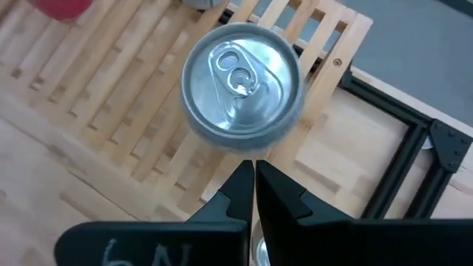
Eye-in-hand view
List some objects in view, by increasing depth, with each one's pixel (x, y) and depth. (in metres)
silver soda can: [243, 90]; 0.108 m
wooden slatted rack: [100, 89]; 0.243 m
black metal frame: [451, 145]; 0.349 m

